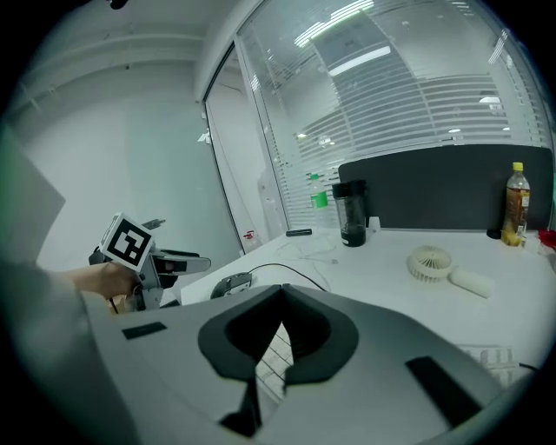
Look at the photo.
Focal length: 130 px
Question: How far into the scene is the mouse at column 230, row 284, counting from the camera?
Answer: About 290 millimeters from the camera.

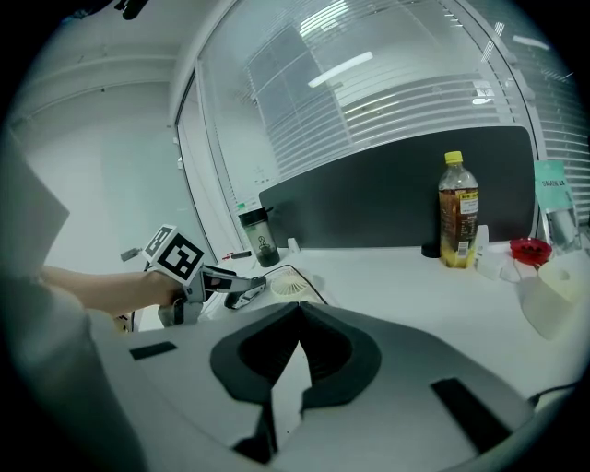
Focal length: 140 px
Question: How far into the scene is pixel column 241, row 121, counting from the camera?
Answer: About 533 millimeters from the camera.

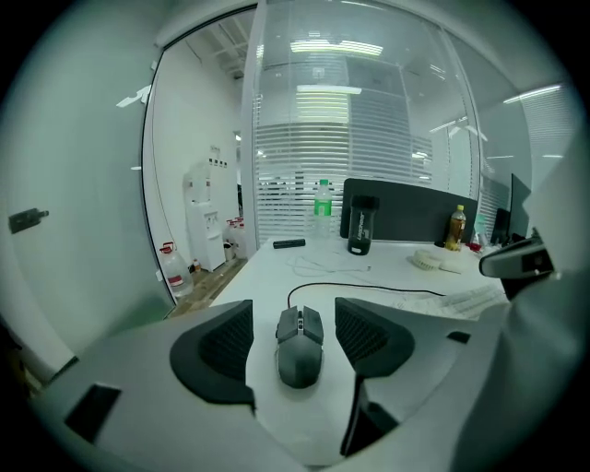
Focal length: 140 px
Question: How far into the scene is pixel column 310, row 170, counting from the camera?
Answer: About 542 millimeters from the camera.

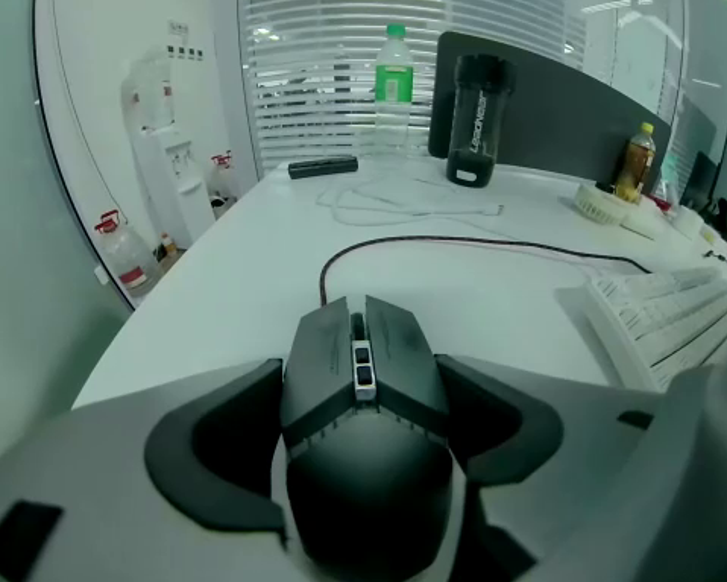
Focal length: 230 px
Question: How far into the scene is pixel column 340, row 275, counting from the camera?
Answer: About 173 millimeters from the camera.

